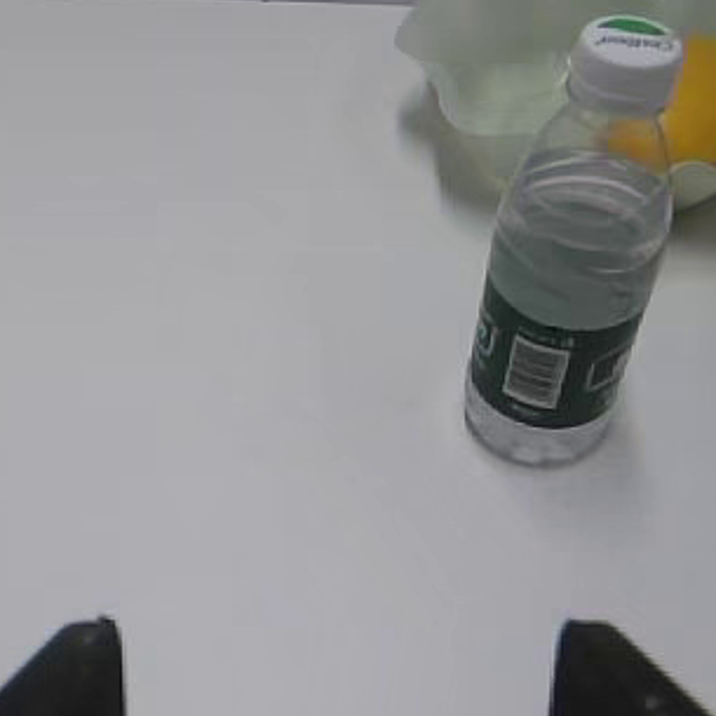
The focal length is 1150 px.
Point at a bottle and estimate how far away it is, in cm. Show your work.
Position in the image: (585, 205)
Endpoints: (498, 219), (657, 260)
Size in the image = sqrt((657 - 498)^2 + (260 - 219)^2) = 164 px
True size ≈ 5.5 cm
Distance from the camera = focal length * true size / size in the image = 1150 * 5.5 / 164 = 38.6 cm
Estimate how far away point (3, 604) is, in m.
0.41
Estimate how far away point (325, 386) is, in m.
0.48
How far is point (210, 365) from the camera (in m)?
0.49
